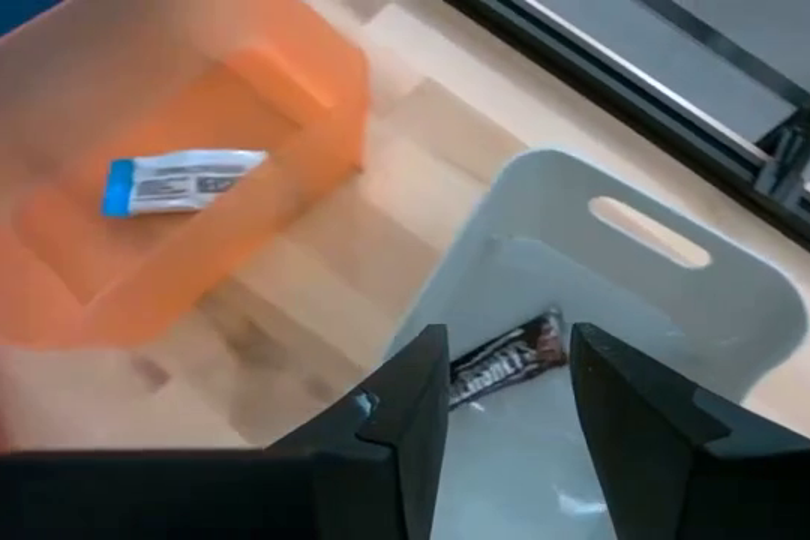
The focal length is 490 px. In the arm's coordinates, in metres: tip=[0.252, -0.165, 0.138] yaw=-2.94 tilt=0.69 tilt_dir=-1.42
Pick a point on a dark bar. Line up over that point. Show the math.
Dark bar: pixel (506, 360)
Where the gripper would land: (487, 394)
Gap right in the image ≈ 0.009 m
Gap up in the image ≈ 0.016 m
Image right, in the arm's axes = (cos(yaw), sin(yaw)) = (cos(-2.94), sin(-2.94)) = (-0.980, -0.200)
Image up, in the arm's axes = (-sin(yaw), cos(yaw)) = (0.200, -0.980)
Move = gap right × image right + gap up × image up = 0.009 × (-0.980, -0.200) + 0.016 × (0.200, -0.980) = (-0.006, -0.017) m
Target = tip + move = (0.252, -0.165) + (-0.006, -0.017) = (0.246, -0.182) m
Distance to move = √((-0.006)² + (-0.017)²) = 0.018 m
Lined up before moving (within 0.02 m)? 0.018 < 0.02, so yes
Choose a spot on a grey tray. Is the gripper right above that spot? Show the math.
Grey tray: pixel (719, 324)
Where the gripper would land: (487, 394)
Gap right in the image ≈ 0.106 m
Gap up in the image ≈ 0.030 m
Image right, in the arm's axes = (cos(yaw), sin(yaw)) = (cos(-2.94), sin(-2.94)) = (-0.980, -0.200)
Image up, in the arm's axes = (-sin(yaw), cos(yaw)) = (0.200, -0.980)
Move = gap right × image right + gap up × image up = 0.106 × (-0.980, -0.200) + 0.030 × (0.200, -0.980) = (-0.098, -0.051) m
Target = tip + move = (0.252, -0.165) + (-0.098, -0.051) = (0.154, -0.216) m
Distance to move = √((-0.098)² + (-0.051)²) = 0.110 m
Lined up (within 0.02 m)? 0.110 ≥ 0.02, so no
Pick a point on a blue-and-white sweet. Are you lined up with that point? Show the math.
Blue-and-white sweet: pixel (183, 179)
Where the gripper would land: (487, 394)
Gap right in the image ≈ -0.156 m
Gap up in the image ≈ 0.105 m
Image right, in the arm's axes = (cos(yaw), sin(yaw)) = (cos(-2.94), sin(-2.94)) = (-0.980, -0.200)
Image up, in the arm's axes = (-sin(yaw), cos(yaw)) = (0.200, -0.980)
Move = gap right × image right + gap up × image up = -0.156 × (-0.980, -0.200) + 0.105 × (0.200, -0.980) = (0.174, -0.072) m
Target = tip + move = (0.252, -0.165) + (0.174, -0.072) = (0.426, -0.237) m
Distance to move = √(0.174² + (-0.072)²) = 0.188 m
Lined up (within 0.02 m)? 0.188 ≥ 0.02, so no
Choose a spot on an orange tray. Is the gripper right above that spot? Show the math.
Orange tray: pixel (299, 90)
Where the gripper would land: (487, 394)
Gap right in the image ≈ -0.111 m
Gap up in the image ≈ 0.176 m
Image right, in the arm's axes = (cos(yaw), sin(yaw)) = (cos(-2.94), sin(-2.94)) = (-0.980, -0.200)
Image up, in the arm's axes = (-sin(yaw), cos(yaw)) = (0.200, -0.980)
Move = gap right × image right + gap up × image up = -0.111 × (-0.980, -0.200) + 0.176 × (0.200, -0.980) = (0.144, -0.150) m
Target = tip + move = (0.252, -0.165) + (0.144, -0.150) = (0.396, -0.315) m
Distance to move = √(0.144² + (-0.150)²) = 0.208 m
Lined up (within 0.02 m)? 0.208 ≥ 0.02, so no
